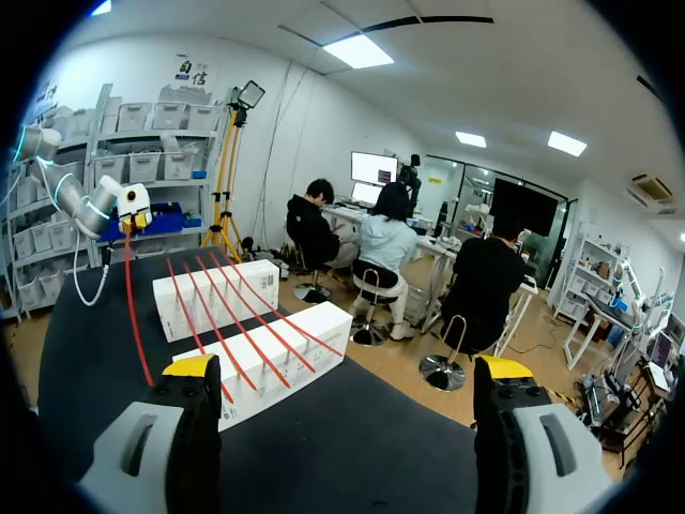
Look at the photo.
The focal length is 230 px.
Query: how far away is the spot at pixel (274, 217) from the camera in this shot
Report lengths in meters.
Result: The distance between the camera and the spot at pixel (274, 217) comes out to 2.86 m.
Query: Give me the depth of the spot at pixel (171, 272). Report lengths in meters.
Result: From the lens, the spot at pixel (171, 272) is about 0.35 m away.
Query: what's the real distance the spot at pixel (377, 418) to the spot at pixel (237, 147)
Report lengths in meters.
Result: The vector from the spot at pixel (377, 418) to the spot at pixel (237, 147) has a length of 2.60 m.
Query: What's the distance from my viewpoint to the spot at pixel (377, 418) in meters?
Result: In camera coordinates, the spot at pixel (377, 418) has a depth of 0.29 m.
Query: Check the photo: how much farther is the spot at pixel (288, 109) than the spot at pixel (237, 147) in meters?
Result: Behind the spot at pixel (237, 147), at a greater camera distance, sits the spot at pixel (288, 109), by 0.32 m.
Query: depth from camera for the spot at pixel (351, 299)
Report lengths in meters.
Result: The camera sees the spot at pixel (351, 299) at a depth of 2.26 m.
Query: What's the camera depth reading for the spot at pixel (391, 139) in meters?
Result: The spot at pixel (391, 139) has a depth from the camera of 4.22 m.
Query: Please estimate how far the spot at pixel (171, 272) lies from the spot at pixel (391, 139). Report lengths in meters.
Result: The 3D distance between the spot at pixel (171, 272) and the spot at pixel (391, 139) comes to 4.82 m.
